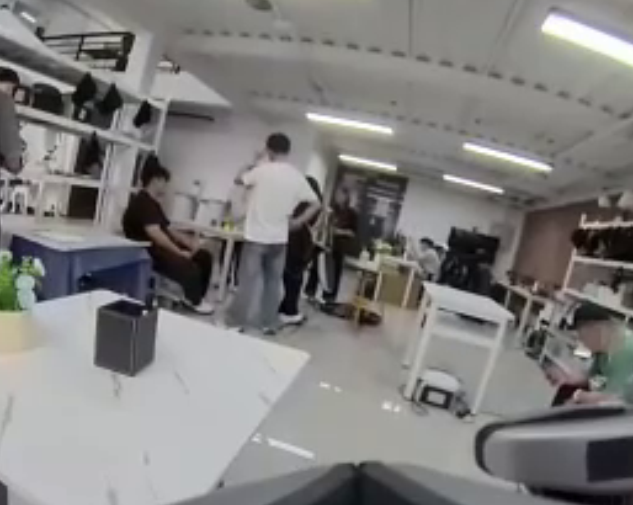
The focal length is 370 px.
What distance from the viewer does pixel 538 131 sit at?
4.094 meters

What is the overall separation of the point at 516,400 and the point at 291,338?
2.072m

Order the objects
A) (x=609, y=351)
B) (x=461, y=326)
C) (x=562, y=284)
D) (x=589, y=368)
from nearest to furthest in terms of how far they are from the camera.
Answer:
(x=609, y=351), (x=589, y=368), (x=461, y=326), (x=562, y=284)

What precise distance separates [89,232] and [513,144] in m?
4.947

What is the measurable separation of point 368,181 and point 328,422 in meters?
3.620

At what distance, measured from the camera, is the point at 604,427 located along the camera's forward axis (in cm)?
13.4

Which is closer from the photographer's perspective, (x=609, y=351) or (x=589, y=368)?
(x=609, y=351)

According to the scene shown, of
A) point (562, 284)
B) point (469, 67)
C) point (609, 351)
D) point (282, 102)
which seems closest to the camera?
point (609, 351)

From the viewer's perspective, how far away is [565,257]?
4290 mm

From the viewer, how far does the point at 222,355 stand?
2.764ft

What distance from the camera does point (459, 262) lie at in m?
4.577

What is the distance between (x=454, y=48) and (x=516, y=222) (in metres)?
2.528

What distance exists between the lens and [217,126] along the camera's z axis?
206.53 inches

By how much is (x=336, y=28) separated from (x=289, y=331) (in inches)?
114.87

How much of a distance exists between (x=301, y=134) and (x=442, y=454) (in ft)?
14.076

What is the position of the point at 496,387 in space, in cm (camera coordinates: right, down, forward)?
(162.9, 121.9, 300.0)

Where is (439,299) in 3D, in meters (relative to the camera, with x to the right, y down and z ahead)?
(0.835, 0.312, 2.415)

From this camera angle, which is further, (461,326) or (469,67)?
(469,67)

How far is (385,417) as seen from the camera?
2.163 metres

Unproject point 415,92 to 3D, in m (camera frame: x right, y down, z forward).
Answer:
(1.127, -1.893, 4.116)

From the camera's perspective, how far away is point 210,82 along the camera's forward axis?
4.811 meters

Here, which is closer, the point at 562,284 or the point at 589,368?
the point at 589,368

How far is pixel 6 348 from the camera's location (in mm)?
588
